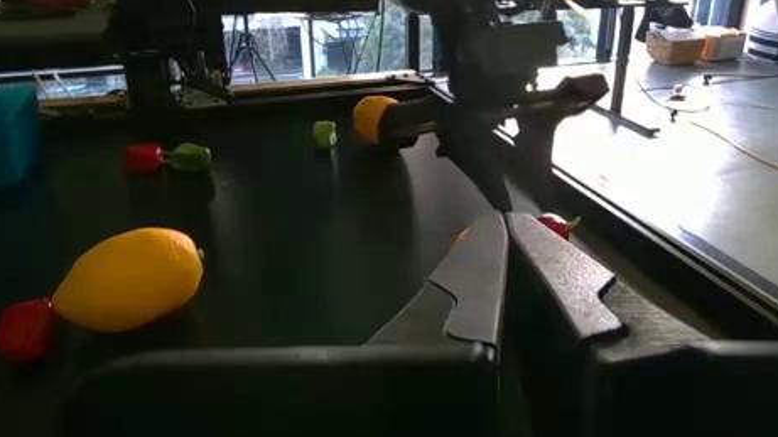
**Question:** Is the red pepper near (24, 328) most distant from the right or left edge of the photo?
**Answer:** right

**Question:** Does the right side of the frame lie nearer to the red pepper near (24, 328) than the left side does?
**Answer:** no

